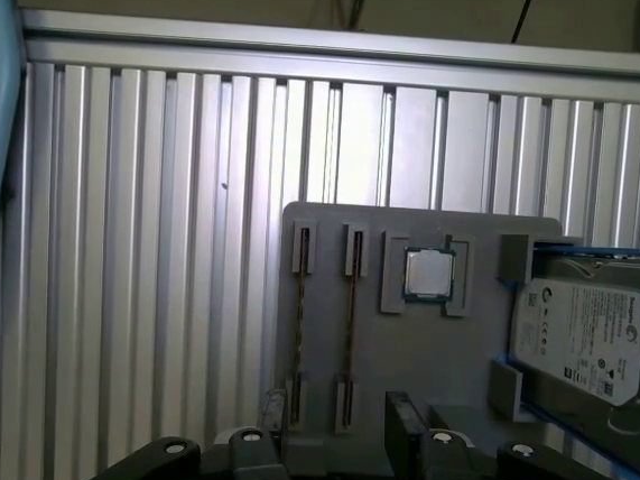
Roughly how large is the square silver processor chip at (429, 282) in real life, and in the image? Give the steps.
Physical span: about 3.6 cm
Opposite edges: (429, 249), (429, 300)
Span in pixels = 300 - 249 = 51 px
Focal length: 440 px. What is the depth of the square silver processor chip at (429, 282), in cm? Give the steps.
Depth = focal length * physical span / span in pixels = 440 * 3.6 / 51 = 31.1 cm
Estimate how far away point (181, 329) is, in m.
0.327
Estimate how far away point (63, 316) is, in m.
0.323
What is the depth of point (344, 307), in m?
0.320
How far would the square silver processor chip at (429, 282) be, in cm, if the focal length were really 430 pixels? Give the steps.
Depth = focal length * physical span / span in pixels = 430 * 3.6 / 51 = 30.4 cm
